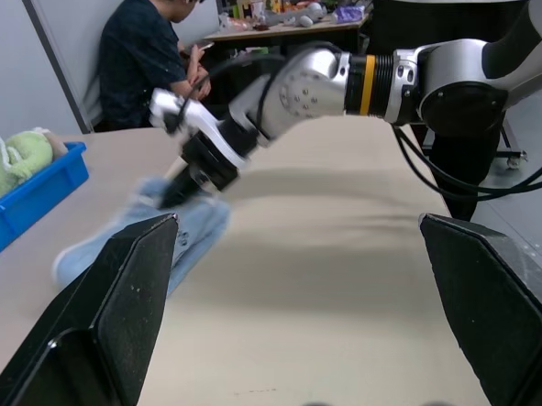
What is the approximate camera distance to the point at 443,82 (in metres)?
0.293

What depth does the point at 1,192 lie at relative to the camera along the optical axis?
19.17 inches

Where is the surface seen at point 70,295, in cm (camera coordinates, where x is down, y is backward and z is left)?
(1.7, -6.4, 3.6)

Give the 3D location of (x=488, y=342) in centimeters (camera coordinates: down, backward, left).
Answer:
(2.9, -7.3, -4.5)

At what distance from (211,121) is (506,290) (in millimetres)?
328

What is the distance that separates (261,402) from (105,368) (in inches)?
8.23

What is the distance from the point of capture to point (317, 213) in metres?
0.411

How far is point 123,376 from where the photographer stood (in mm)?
66

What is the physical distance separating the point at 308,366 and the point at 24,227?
430mm

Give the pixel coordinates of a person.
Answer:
[151,56]

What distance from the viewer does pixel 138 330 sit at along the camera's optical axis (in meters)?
0.073

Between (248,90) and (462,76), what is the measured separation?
7.61 inches

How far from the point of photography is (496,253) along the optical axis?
0.230 feet

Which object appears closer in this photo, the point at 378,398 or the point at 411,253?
the point at 378,398

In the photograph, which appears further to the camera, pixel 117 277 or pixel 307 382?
pixel 307 382

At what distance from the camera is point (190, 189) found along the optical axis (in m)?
0.386

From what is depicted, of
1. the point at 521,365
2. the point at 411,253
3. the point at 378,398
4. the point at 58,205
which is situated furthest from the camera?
the point at 58,205

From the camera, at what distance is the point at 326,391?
241mm
